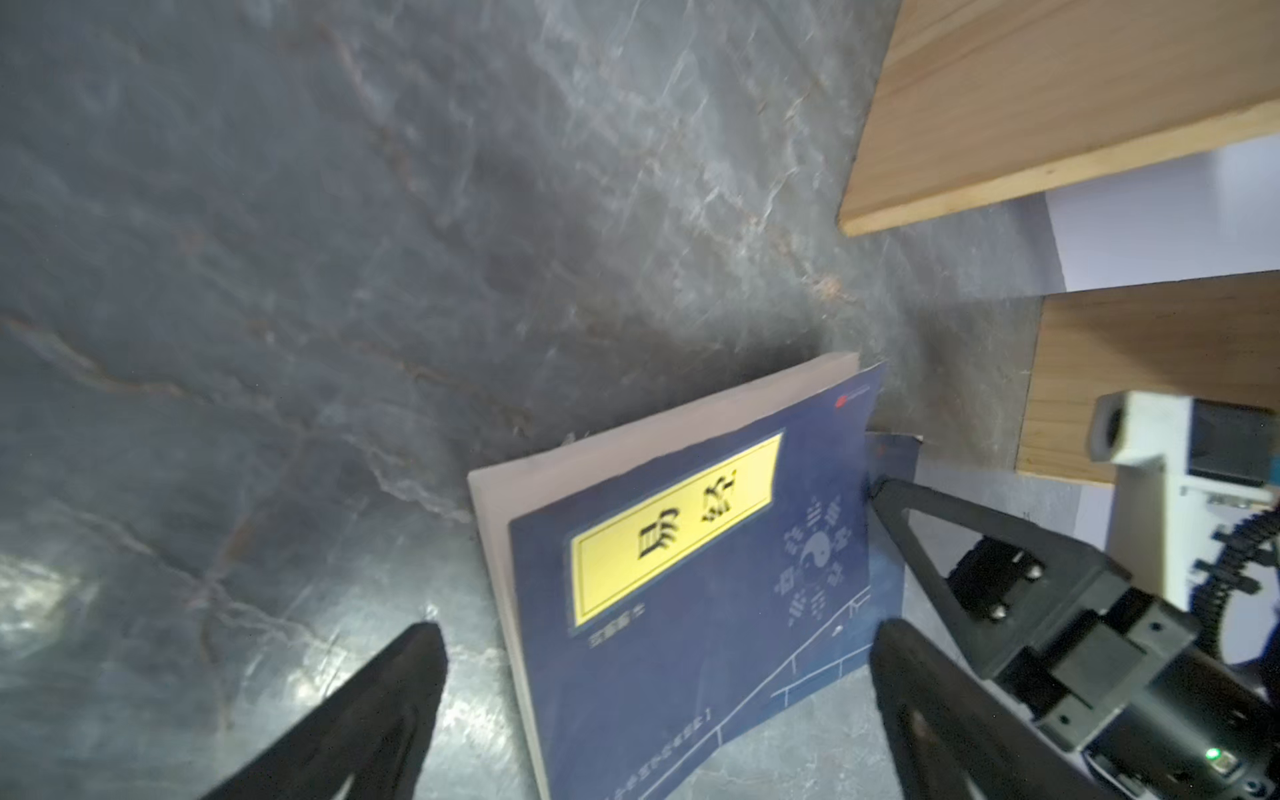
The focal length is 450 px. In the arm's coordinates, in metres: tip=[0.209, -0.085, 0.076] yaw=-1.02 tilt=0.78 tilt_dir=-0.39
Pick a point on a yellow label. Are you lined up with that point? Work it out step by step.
Yellow label: pixel (655, 535)
Where the gripper would land, going straight down: (551, 582)
Offset right in the picture: about 0.036 m
Offset up in the picture: about 0.006 m
Picture right, in the arm's axes = (cos(yaw), sin(yaw)) = (cos(-1.02), sin(-1.02)) = (0.523, -0.852)
Picture up, in the arm's axes = (-sin(yaw), cos(yaw)) = (0.852, 0.523)
Move = offset right * picture right + offset up * picture up = 0.036 * (0.523, -0.852) + 0.006 * (0.852, 0.523) = (0.024, -0.028) m
Target = tip + move = (0.209, -0.085) + (0.024, -0.028) = (0.233, -0.113) m
Distance to move = sqrt(0.024^2 + (-0.028)^2) = 0.037 m
Lined up (within 0.02 m)? 0.037 >= 0.02, so no
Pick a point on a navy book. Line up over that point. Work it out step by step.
Navy book: pixel (704, 581)
Where the gripper would land, going straight down: (551, 582)
Offset right in the picture: about 0.061 m
Offset up in the picture: about -0.017 m
Picture right, in the arm's axes = (cos(yaw), sin(yaw)) = (cos(-1.02), sin(-1.02)) = (0.523, -0.852)
Picture up, in the arm's axes = (-sin(yaw), cos(yaw)) = (0.852, 0.523)
Move = offset right * picture right + offset up * picture up = 0.061 * (0.523, -0.852) + (-0.017) * (0.852, 0.523) = (0.017, -0.061) m
Target = tip + move = (0.209, -0.085) + (0.017, -0.061) = (0.226, -0.146) m
Distance to move = sqrt(0.017^2 + (-0.061)^2) = 0.063 m
Lined up to begin with (within 0.02 m)? 0.063 >= 0.02, so no
